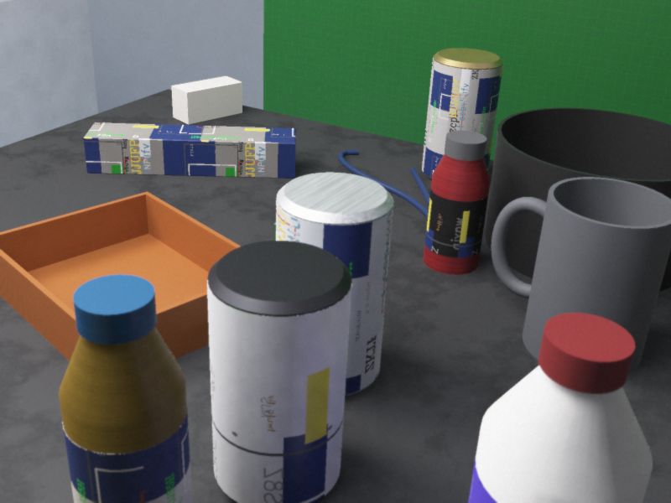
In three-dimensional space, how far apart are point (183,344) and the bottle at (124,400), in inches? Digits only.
8.1

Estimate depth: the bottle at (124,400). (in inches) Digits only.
11.8

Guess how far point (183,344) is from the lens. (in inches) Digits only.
19.8

